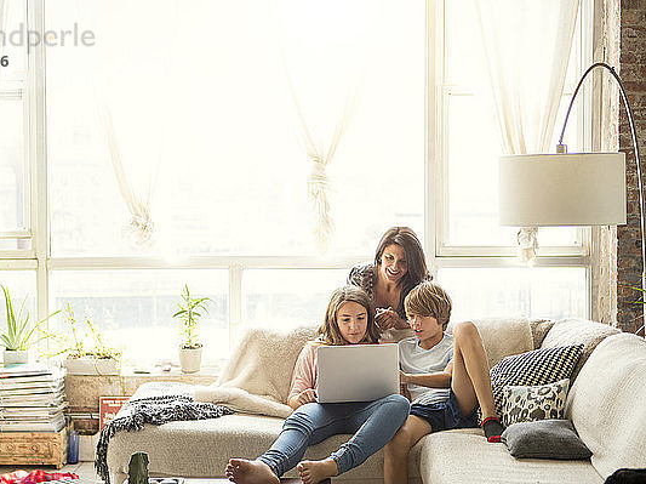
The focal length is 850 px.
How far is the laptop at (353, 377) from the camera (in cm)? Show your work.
Opposite edges: (316, 373), (399, 373)
Physical size ≈ 35.4 cm
Apparent size = 399 − 316 = 83 px
Distance = focal length × physical size / apparent size = 850 × 35.4 / 83 = 362.5 cm
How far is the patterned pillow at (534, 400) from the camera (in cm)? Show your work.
Opposite edges: (500, 407), (567, 398)
Physical size ≈ 27.4 cm
Apparent size = √((567 − 500)² + (407 − 398)²) = 68 px
Distance = focal length × physical size / apparent size = 850 × 27.4 / 68 = 342.5 cm
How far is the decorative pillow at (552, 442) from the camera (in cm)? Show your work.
Opposite edges: (502, 441), (584, 443)
Physical size ≈ 30.4 cm
Apparent size = √((584 − 502)² + (443 − 441)²) = 82 px
Distance = focal length × physical size / apparent size = 850 × 30.4 / 82 = 315.1 cm
